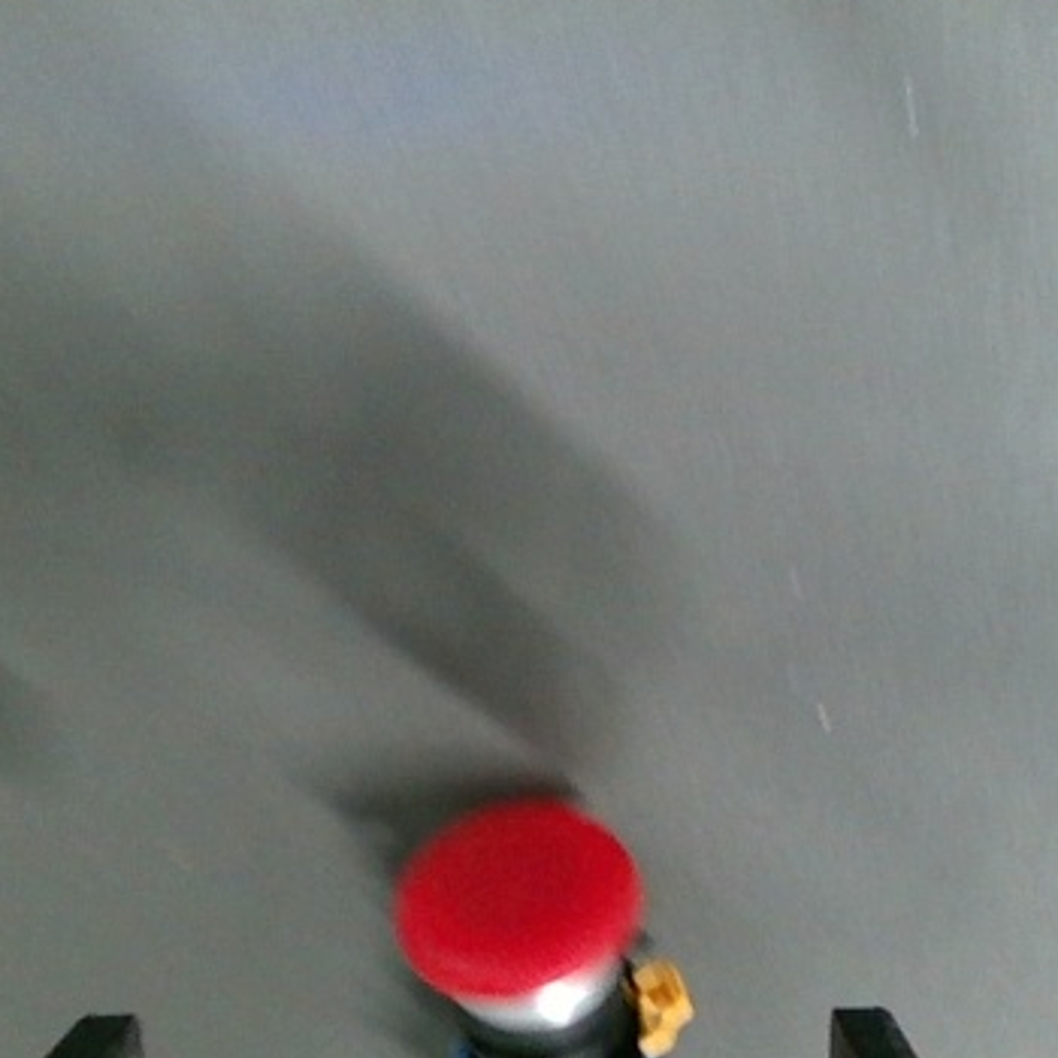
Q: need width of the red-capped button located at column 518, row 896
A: Approx. 3.7 centimeters
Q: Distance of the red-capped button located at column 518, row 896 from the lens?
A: Approx. 18.1 centimeters
